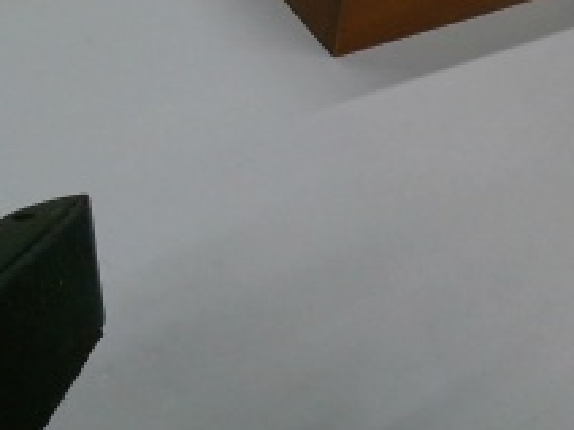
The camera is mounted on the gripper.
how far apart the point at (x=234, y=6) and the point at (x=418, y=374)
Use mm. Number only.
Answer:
160
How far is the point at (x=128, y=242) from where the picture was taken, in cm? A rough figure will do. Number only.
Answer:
17
